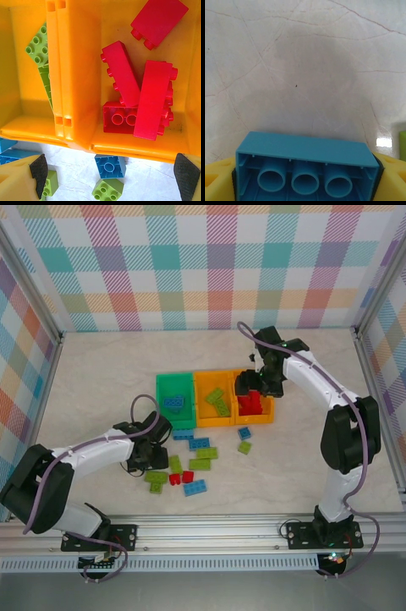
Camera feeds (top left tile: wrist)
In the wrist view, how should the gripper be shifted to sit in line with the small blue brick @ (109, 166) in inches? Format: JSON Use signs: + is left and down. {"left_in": 0.0, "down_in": 3.7}
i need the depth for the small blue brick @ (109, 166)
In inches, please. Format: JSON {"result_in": 8.2}
